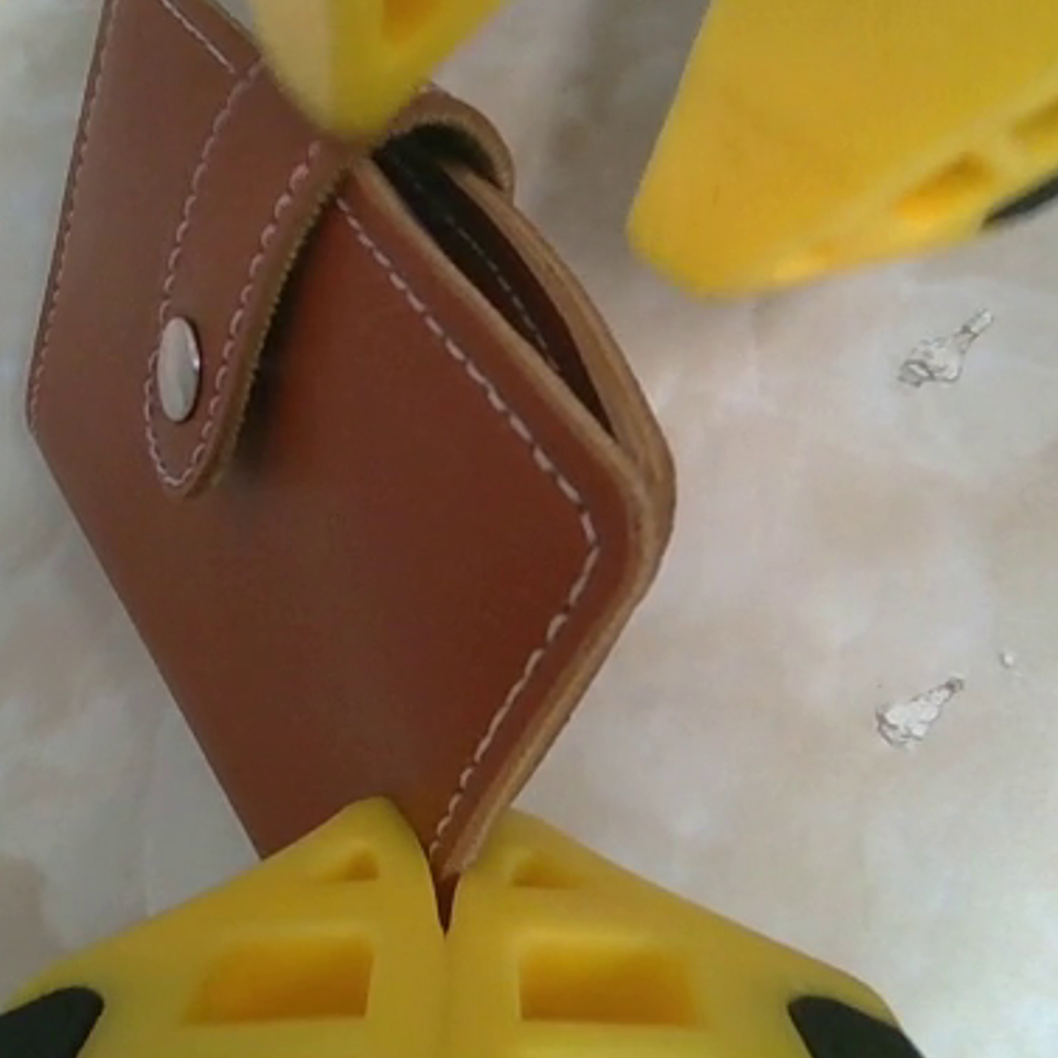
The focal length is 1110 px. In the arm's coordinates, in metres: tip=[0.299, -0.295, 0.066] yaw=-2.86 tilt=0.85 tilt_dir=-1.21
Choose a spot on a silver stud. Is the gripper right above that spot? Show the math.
Silver stud: pixel (178, 374)
Where the gripper would land: (479, 895)
Offset right in the image ≈ -0.026 m
Offset up in the image ≈ 0.045 m
Image right, in the arm's axes = (cos(yaw), sin(yaw)) = (cos(-2.86), sin(-2.86)) = (-0.961, -0.278)
Image up, in the arm's axes = (-sin(yaw), cos(yaw)) = (0.278, -0.961)
Move = offset right × image right + offset up × image up = -0.026 × (-0.961, -0.278) + 0.045 × (0.278, -0.961) = (0.037, -0.036) m
New position = tip + move = (0.299, -0.295) + (0.037, -0.036) = (0.336, -0.331) m
Distance to move = √(0.037² + (-0.036)²) = 0.052 m
Lined up (within 0.02 m)? 0.052 ≥ 0.02, so no
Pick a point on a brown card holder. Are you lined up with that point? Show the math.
Brown card holder: pixel (371, 523)
Where the gripper would land: (479, 895)
Offset right in the image ≈ -0.006 m
Offset up in the image ≈ 0.028 m
Image right, in the arm's axes = (cos(yaw), sin(yaw)) = (cos(-2.86), sin(-2.86)) = (-0.961, -0.278)
Image up, in the arm's axes = (-sin(yaw), cos(yaw)) = (0.278, -0.961)
Move = offset right × image right + offset up × image up = -0.006 × (-0.961, -0.278) + 0.028 × (0.278, -0.961) = (0.014, -0.025) m
New position = tip + move = (0.299, -0.295) + (0.014, -0.025) = (0.313, -0.320) m
Distance to move = √(0.014² + (-0.025)²) = 0.029 m
Lined up (within 0.02 m)? 0.029 ≥ 0.02, so no
